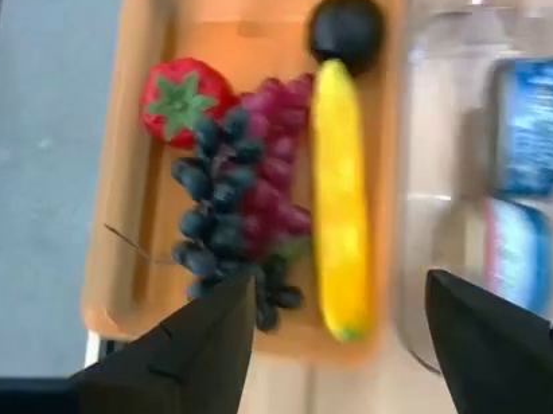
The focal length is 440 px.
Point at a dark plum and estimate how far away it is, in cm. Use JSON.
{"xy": [343, 24], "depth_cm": 28.2}
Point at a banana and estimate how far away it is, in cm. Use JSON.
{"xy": [339, 194], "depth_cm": 27.9}
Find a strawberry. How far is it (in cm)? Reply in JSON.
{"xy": [182, 98], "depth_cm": 28.3}
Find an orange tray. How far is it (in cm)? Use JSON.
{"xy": [132, 166], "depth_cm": 30.8}
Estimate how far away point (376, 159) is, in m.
0.300
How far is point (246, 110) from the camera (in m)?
0.267
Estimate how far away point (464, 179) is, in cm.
30.6
